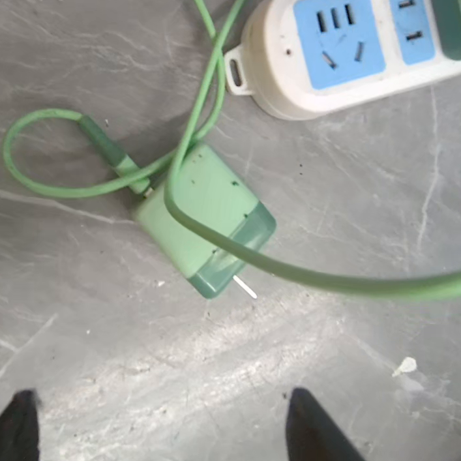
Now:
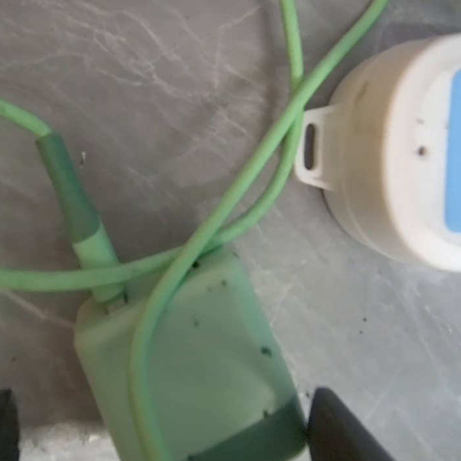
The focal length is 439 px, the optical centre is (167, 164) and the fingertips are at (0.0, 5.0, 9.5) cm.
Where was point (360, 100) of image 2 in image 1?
[251, 36]
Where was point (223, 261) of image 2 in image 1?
[200, 147]
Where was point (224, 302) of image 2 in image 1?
[204, 164]
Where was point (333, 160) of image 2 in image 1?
[250, 76]
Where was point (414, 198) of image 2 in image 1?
[292, 79]
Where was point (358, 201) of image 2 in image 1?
[267, 93]
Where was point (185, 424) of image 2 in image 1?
[205, 235]
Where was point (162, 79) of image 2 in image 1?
[138, 63]
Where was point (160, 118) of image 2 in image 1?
[144, 86]
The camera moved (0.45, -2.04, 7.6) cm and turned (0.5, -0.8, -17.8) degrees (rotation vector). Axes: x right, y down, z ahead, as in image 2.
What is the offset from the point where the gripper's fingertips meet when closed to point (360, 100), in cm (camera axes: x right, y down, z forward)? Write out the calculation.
Match in image 1: (251, 36)
Lens distortion: small, but non-square pixels can throw off triangulation
Depth by eye ≈ 10.3 cm
Right of the camera = (x − centre x) × depth / focal length = (360 − 167) × 10.3 / 439 = 4.5 cm
Down from the camera = (y − centre y) × depth / focal length = (100 − 164) × 10.3 / 439 = -1.5 cm
From the fingertips = (right, down, depth) − fingertips = (4.5, -1.5, 10.3) − (0.0, 5.0, 9.5) = (4.5, -6.5, 0.8) cm
Between the fingers? no
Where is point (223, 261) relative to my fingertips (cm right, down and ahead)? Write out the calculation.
Match in image 1: (200, 147)
Lens distortion: small
Corrected for the turn = (200, 147) rotated by (-0.5, 0.8, 17.8) degrees = (209, 163)
Disparity in y = 163 − 261 = -98 px
Pixels from centre = 163 − 164 = -1 px
Depth = (focal length × move down − pixels from centre × move ahead) / disparity = (439 × (-2.04) − (-1) × 7.6) / (-98) = (-895.56 − (-7.6)) / (-98) = -887.96 / (-98) = 9.1 cm
Right of the camera = (x − centre x) × depth / focal length = (223 − 167) × 9.1 / 439 = 1.2 cm
Down from the camera = (y − centre y) × depth / focal length = (261 − 164) × 9.1 / 439 = 2.0 cm
From the fingertips = (right, down, depth) − fingertips = (1.2, 2.0, 9.1) − (0.0, 5.0, 9.5) = (1.2, -3.0, -0.4) cm
Between the fingers? no
